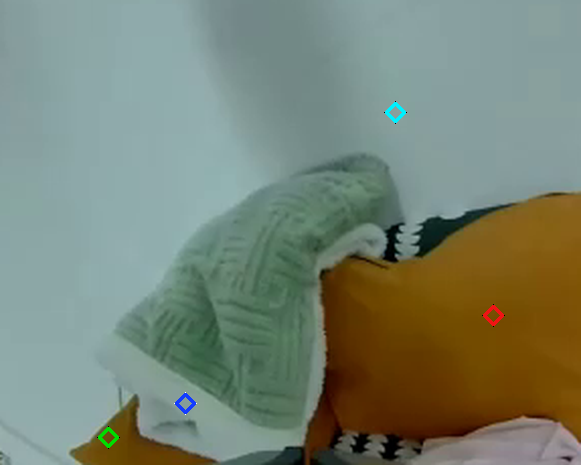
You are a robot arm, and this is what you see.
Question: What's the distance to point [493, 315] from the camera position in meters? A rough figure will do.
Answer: The camera is 0.27 m from point [493, 315].

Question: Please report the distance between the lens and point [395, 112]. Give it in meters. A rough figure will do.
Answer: Close to 0.44 m.

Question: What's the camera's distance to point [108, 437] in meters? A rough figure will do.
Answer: Its depth is about 0.36 m.

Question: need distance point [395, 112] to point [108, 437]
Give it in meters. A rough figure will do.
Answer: That's roughly 0.65 m.

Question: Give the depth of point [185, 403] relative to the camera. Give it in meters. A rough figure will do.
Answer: 0.31 m from the camera.

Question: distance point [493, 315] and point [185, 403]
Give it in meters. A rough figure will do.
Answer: 0.36 m or so.

